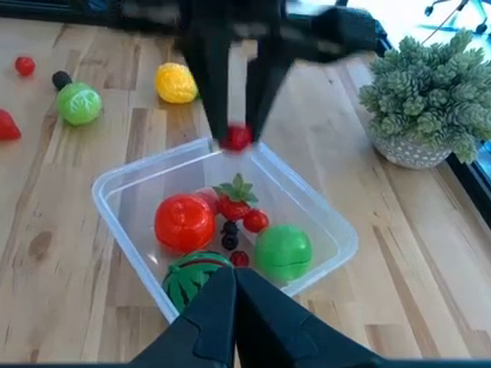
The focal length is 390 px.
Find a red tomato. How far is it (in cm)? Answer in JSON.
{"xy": [183, 221], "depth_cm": 32.8}
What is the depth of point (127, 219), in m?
0.385
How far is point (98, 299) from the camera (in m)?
0.327
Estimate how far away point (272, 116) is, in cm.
52.9
